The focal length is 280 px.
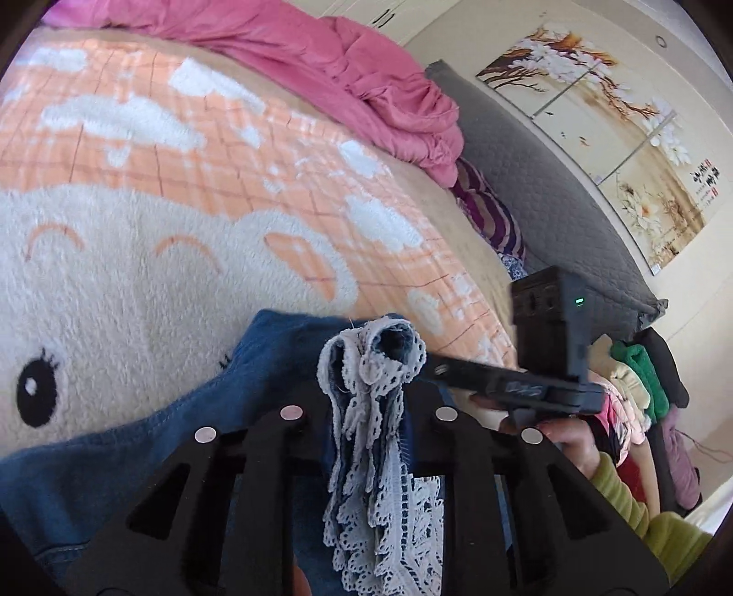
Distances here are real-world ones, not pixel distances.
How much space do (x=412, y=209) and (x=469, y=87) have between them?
5.515 ft

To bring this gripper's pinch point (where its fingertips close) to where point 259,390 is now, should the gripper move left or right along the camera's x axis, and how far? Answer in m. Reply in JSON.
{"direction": "left", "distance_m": 0.049}

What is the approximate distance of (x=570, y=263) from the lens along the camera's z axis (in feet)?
3.50

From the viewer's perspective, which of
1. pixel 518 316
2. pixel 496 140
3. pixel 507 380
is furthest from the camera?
pixel 496 140

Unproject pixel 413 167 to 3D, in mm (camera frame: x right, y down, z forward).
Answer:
(160, -420, 869)

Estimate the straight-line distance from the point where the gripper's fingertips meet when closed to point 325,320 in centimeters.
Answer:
5.4

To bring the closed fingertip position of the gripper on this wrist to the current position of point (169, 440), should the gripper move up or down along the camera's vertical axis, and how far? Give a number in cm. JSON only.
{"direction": "down", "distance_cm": 2.6}

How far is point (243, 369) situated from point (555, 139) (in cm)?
191.7

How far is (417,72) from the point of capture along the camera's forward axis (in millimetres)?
690

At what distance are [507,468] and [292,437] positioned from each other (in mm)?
62

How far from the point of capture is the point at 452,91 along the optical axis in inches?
58.31

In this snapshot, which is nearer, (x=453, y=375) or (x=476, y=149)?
(x=453, y=375)

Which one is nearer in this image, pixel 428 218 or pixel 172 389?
pixel 172 389

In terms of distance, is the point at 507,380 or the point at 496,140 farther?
the point at 496,140

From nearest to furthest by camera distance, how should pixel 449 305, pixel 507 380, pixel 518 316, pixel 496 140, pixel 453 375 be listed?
pixel 507 380 < pixel 453 375 < pixel 518 316 < pixel 449 305 < pixel 496 140

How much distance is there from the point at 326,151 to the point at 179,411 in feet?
1.27

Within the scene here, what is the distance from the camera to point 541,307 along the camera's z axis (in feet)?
0.64

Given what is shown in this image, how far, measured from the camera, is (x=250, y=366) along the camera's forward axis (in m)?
0.13

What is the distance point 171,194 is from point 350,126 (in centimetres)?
57.0

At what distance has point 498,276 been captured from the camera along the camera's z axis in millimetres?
776

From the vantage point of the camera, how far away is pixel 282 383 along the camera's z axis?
128 millimetres

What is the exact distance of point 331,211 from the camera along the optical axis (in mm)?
288

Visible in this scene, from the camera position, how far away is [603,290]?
96.3cm

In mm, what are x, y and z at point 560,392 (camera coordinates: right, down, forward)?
(124, 63, 141)

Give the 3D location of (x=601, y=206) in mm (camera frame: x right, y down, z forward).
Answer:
(1318, -490, 1116)

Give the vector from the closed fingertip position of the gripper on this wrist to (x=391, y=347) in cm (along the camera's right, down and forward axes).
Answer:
(1.0, -1.5, -2.7)

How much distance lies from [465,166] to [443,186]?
26.5 cm
